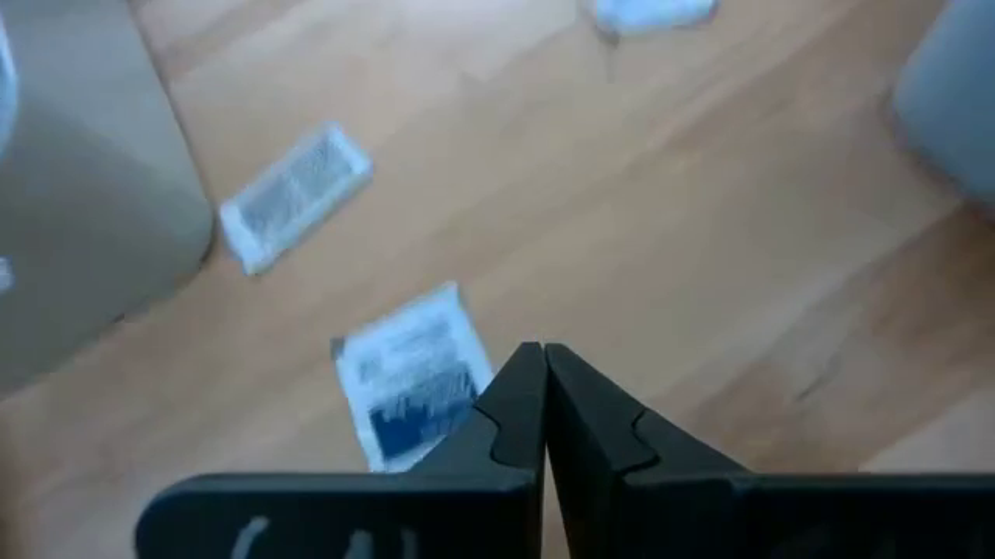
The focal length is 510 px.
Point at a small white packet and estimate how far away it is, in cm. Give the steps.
Pixel: (412, 365)
Opposite edges: (352, 409), (484, 351)
Apparent size = √((484 − 352)² + (409 − 351)²) = 144 px
Actual size ≈ 4.9 cm
Depth = focal length × actual size / apparent size = 510 × 4.9 / 144 = 17.4 cm
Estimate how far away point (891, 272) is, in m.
0.151
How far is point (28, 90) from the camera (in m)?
0.130
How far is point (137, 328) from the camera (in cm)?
19.2
